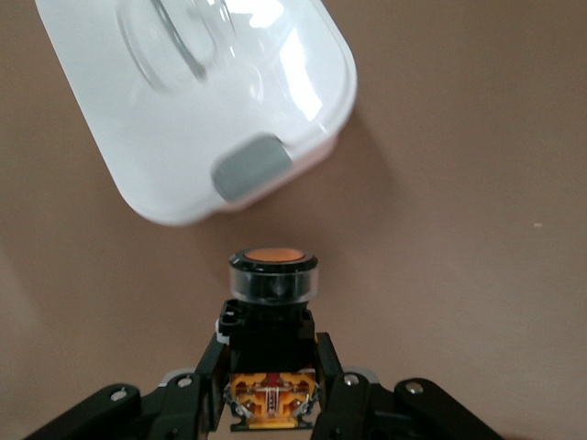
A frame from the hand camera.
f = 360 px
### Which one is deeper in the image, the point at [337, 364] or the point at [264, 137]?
The point at [264, 137].

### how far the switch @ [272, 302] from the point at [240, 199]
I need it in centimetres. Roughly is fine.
Around 18 centimeters.

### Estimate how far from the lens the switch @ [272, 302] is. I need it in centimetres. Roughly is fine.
Around 13 centimeters.

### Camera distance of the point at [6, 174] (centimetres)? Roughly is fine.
Around 53 centimeters.

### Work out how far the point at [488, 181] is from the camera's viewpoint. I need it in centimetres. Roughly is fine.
Around 40 centimeters.

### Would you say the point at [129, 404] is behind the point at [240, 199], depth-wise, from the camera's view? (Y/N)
N.

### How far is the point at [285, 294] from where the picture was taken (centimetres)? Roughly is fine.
Around 13 centimeters.

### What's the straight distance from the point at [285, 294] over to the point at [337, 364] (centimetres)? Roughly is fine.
Around 3 centimeters.

